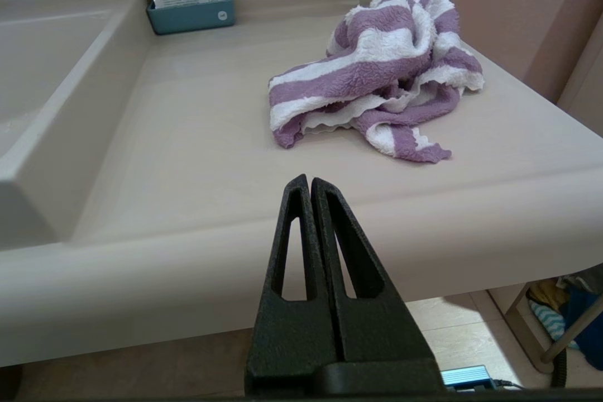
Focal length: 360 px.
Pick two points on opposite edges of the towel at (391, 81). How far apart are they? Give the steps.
Physical span ≈ 18.4 cm
Endpoints: (269, 81), (484, 81)
Span in pixels = 484 - 269 = 215 px
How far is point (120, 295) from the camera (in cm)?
21.2
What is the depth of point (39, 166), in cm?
21.6
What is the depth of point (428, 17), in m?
0.276
